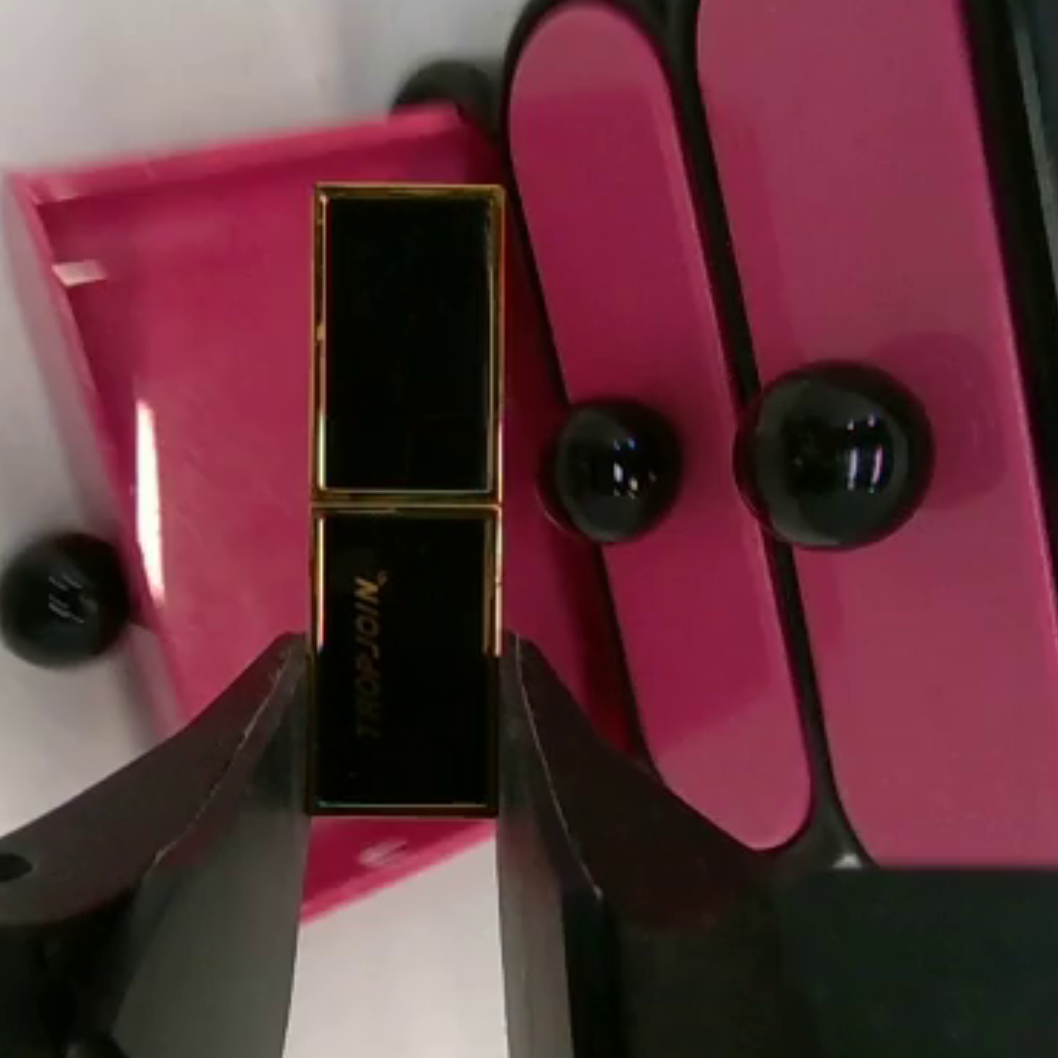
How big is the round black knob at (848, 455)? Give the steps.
Real size ~ 2.8 cm
Endpoints: (736, 455), (929, 455)
Size in pixels = 929 - 736 = 193 px
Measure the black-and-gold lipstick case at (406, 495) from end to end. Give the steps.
Real size ~ 7.3 cm
Endpoints: (404, 815), (408, 186)
Size in pixels = sqrt((408 - 404)**2 + (815 - 186)**2) = 629 px
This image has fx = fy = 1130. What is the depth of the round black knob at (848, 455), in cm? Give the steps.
Depth = focal length * real size / size in pixels = 1130 * 2.8 / 193 = 16.4 cm
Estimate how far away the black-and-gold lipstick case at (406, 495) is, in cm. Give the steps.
Depth = focal length * real size / size in pixels = 1130 * 7.3 / 629 = 13.1 cm
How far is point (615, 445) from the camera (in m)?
0.217
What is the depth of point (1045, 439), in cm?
16.0
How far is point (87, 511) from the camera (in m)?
0.266
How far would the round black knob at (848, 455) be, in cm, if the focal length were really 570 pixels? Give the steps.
Depth = focal length * real size / size in pixels = 570 * 2.8 / 193 = 8.3 cm
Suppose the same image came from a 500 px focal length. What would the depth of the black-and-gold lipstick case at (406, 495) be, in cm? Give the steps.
Depth = focal length * real size / size in pixels = 500 * 7.3 / 629 = 5.8 cm
